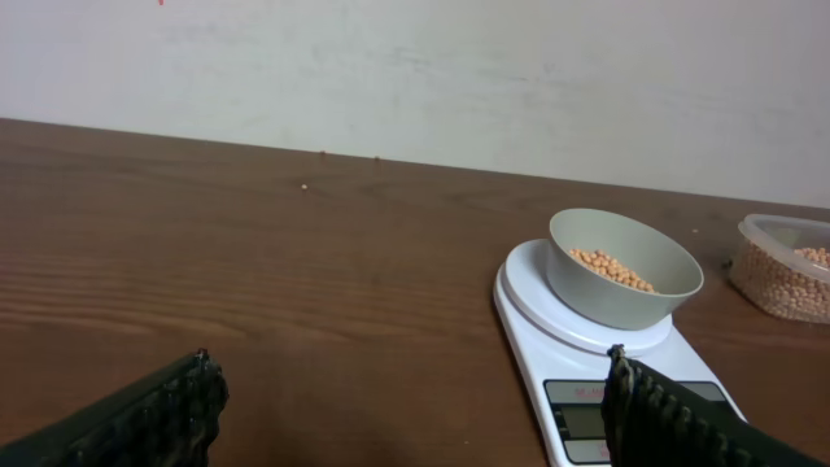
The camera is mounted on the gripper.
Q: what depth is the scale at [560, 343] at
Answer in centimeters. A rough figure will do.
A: 31 cm.
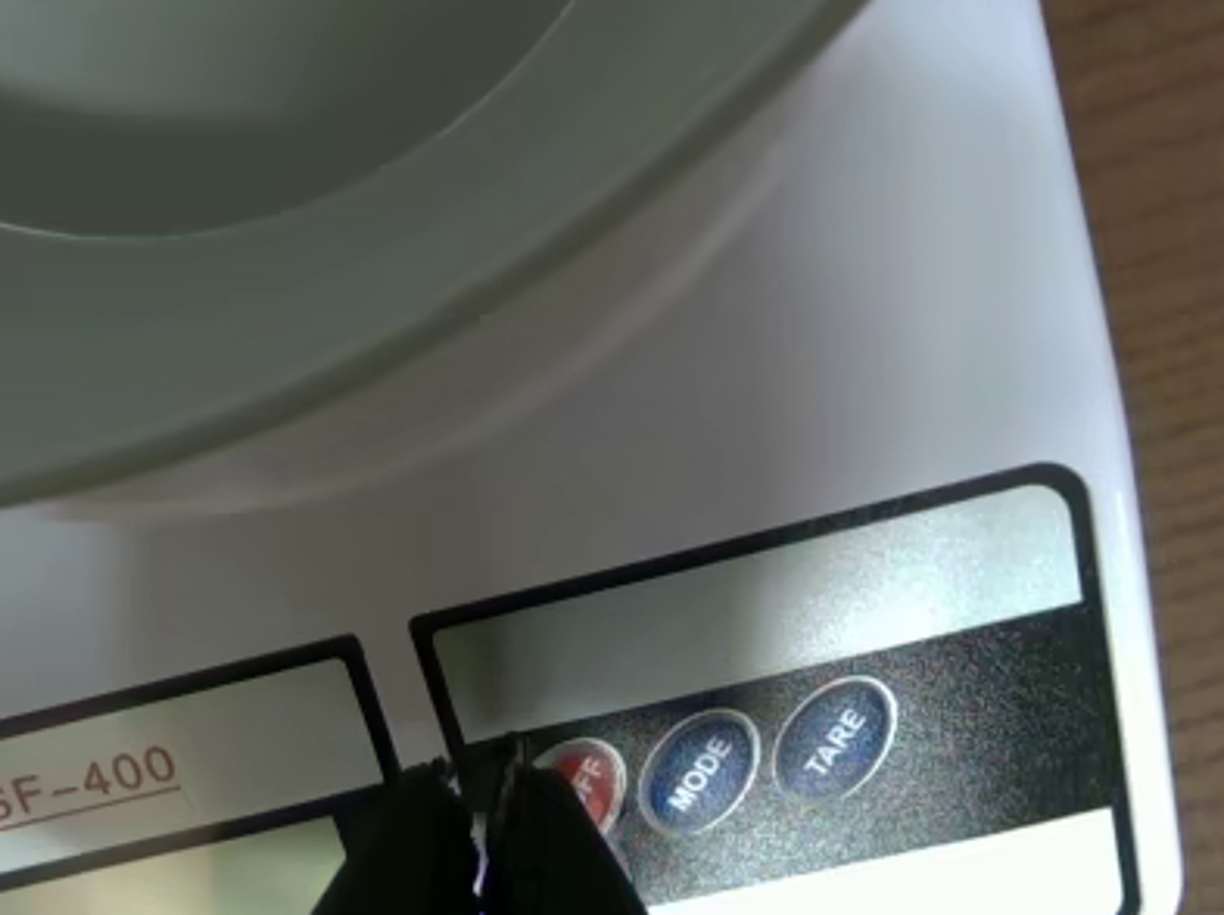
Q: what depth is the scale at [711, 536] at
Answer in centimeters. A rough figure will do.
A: 10 cm.
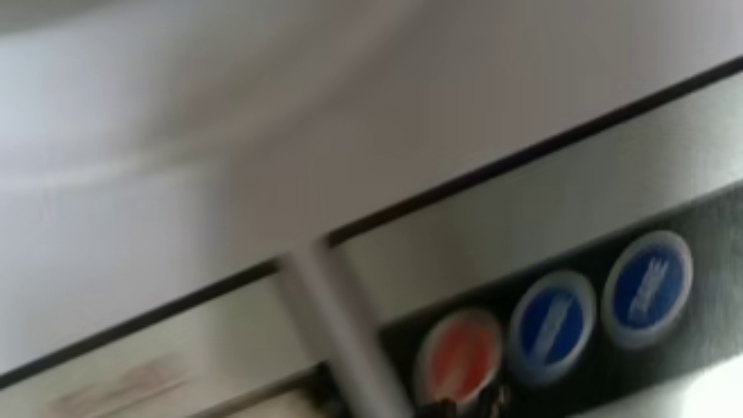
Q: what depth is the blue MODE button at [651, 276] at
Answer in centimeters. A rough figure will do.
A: 10 cm.
